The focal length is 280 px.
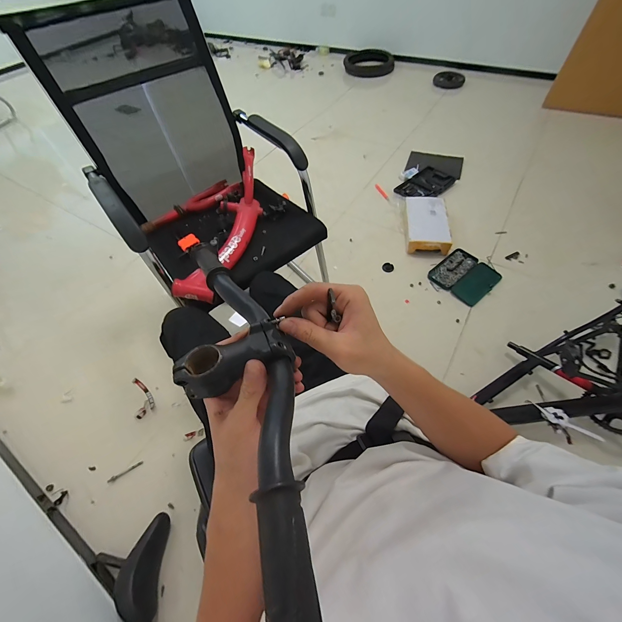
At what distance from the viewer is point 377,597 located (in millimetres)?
210

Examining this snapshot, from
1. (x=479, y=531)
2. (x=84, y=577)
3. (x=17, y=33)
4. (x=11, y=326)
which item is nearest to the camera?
(x=479, y=531)

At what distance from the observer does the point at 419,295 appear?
4.208ft

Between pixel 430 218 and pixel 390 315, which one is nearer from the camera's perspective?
pixel 390 315

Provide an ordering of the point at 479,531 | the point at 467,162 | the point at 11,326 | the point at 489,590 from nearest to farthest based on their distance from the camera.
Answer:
the point at 489,590, the point at 479,531, the point at 11,326, the point at 467,162

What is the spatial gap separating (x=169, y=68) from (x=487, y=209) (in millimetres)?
1475

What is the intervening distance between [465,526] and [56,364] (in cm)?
148.4

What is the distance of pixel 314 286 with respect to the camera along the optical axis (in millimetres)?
270

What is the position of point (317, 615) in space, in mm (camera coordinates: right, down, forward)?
(3, 145, 133)

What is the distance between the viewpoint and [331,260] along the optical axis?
1434mm

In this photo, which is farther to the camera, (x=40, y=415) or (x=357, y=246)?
(x=357, y=246)

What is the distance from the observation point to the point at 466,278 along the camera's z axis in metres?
1.31

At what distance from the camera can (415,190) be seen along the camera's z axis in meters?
1.65

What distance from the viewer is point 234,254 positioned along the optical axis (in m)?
0.80

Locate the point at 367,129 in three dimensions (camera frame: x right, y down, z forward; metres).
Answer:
(0.427, -1.385, 2.133)

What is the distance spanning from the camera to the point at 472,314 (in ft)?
3.96

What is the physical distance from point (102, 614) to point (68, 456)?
51.3 centimetres

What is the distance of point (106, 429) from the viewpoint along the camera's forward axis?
1.01 m

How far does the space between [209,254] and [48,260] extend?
174.8cm

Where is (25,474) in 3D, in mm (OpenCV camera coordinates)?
(-941, 540, 923)

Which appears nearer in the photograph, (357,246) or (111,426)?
(111,426)

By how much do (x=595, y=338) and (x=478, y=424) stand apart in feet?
3.93

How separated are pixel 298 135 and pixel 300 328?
2332mm
